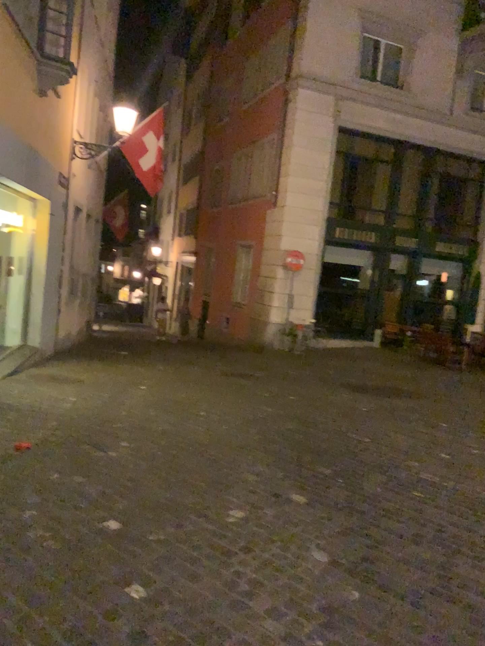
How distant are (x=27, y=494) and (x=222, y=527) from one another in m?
1.26

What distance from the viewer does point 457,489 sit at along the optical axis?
4.25 metres

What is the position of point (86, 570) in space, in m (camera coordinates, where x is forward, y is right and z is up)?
(2.64, -0.76, -1.25)

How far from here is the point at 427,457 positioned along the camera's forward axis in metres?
4.96

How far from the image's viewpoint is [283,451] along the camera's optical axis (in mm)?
4852

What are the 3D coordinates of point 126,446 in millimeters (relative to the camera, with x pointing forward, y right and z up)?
(4527, -967, -1097)

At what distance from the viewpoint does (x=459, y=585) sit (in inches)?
113

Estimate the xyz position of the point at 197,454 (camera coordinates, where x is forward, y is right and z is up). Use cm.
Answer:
(455, -38, -117)

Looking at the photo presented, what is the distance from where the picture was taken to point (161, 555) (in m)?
2.85

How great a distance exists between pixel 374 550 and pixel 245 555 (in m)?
0.78

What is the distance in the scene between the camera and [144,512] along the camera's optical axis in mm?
3330

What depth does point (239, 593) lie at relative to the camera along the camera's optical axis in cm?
258

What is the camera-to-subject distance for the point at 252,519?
3.40 meters

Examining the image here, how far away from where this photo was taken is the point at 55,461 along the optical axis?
402cm
